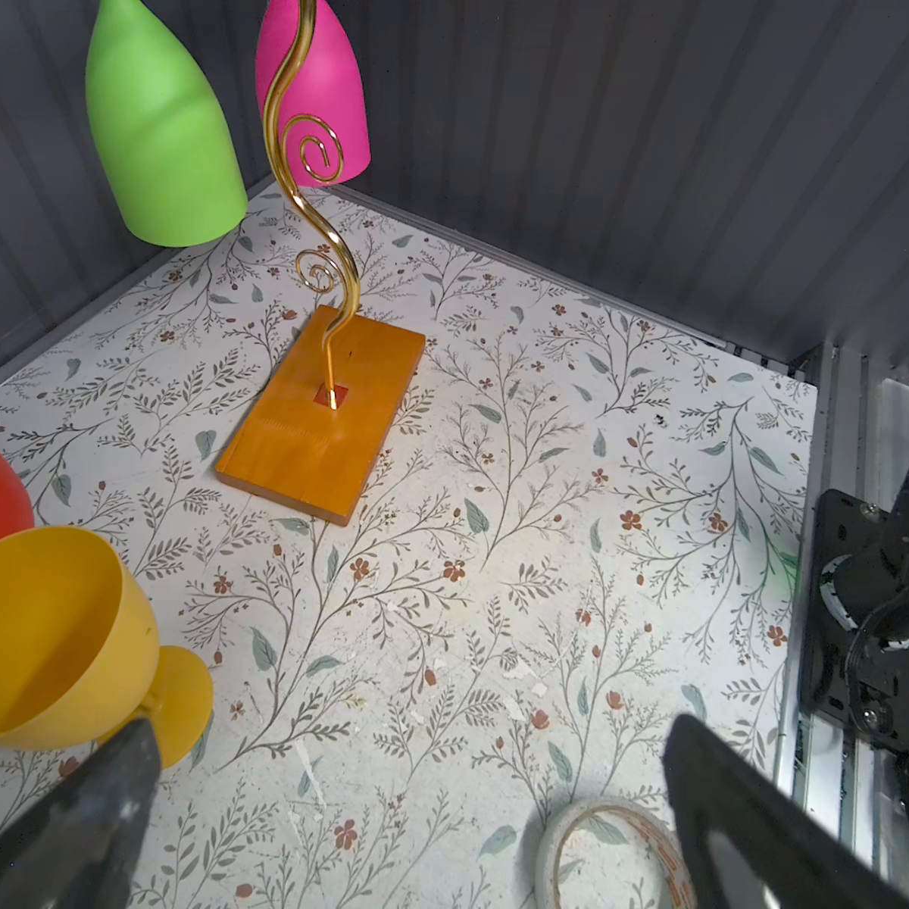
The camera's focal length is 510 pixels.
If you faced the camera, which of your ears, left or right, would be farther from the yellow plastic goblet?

Left.

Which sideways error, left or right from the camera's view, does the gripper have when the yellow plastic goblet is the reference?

Right.

